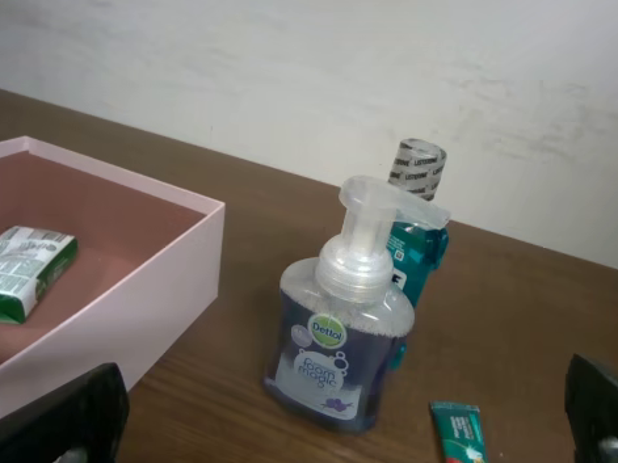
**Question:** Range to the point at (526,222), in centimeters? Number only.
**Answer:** 59.3

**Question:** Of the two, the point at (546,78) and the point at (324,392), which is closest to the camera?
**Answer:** point at (324,392)

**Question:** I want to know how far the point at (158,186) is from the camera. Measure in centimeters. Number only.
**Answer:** 34.3

